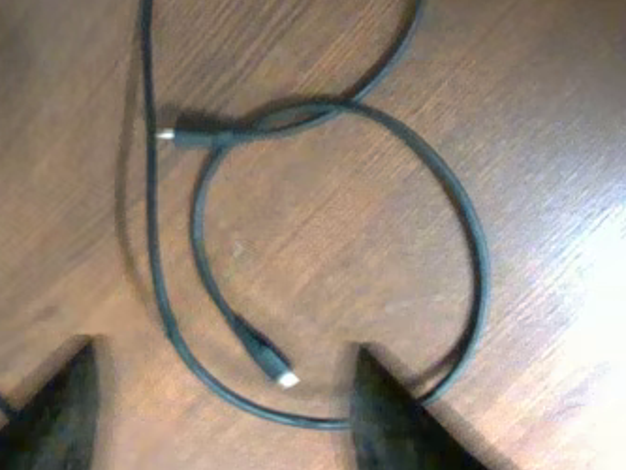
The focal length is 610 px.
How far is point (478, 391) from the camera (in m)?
0.33
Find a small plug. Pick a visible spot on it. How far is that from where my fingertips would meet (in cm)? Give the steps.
Where the fingertips would meet: pixel (228, 379), depth ≈ 9.5 cm
Small plug: pixel (266, 354), depth ≈ 34.5 cm
Forward = object depth - fingertip depth = 34.5 - 9.5 = 25.0 cm
Right of the fingertips ≈ 2.1 cm
Down from the fingertips ≈ 7.8 cm
Distance = √(forward² + right² + down²) = √(25.0² + 2.1² + 7.8²) = 26.3 cm
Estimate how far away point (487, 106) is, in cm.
31.6
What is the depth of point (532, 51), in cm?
30.9
